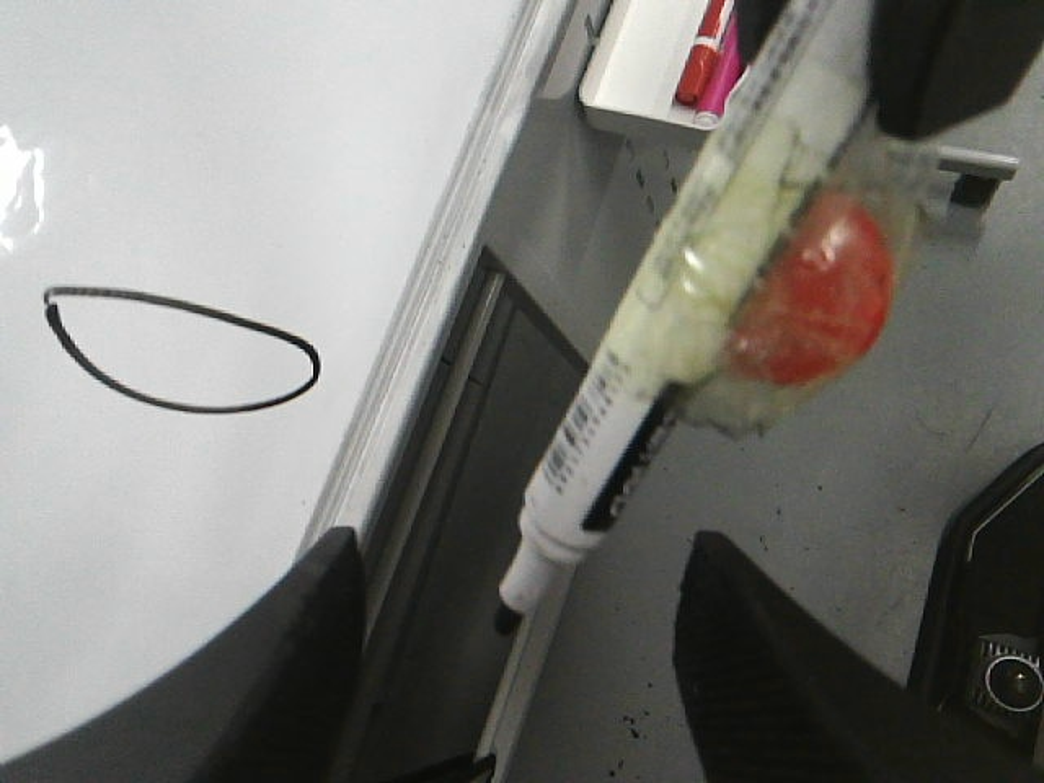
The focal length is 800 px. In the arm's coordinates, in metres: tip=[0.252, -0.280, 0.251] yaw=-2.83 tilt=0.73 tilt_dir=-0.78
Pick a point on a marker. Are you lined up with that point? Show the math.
Marker: at (702, 61)
Where the gripper would land if lowered straight down: (545, 588)
Gap right in the picture ≈ -0.006 m (as if seen from straight overhead; perspective puts the point's pixel right of the landing spot)
Gap up in the picture ≈ 0.286 m
Picture right, in the arm's axes = (cos(yaw), sin(yaw)) = (cos(-2.83), sin(-2.83)) = (-0.952, -0.307)
Picture up, in the arm's axes = (-sin(yaw), cos(yaw)) = (0.307, -0.952)
Move = gap right × picture right + gap up × picture up = -0.006 × (-0.952, -0.307) + 0.286 × (0.307, -0.952) = (0.094, -0.270) m
Goal = tip + move = (0.252, -0.280) + (0.094, -0.270) = (0.346, -0.550) m
Distance to move = √(0.094² + (-0.270)²) = 0.286 m
Lined up (within 0.02 m)? 0.286 ≥ 0.02, so no
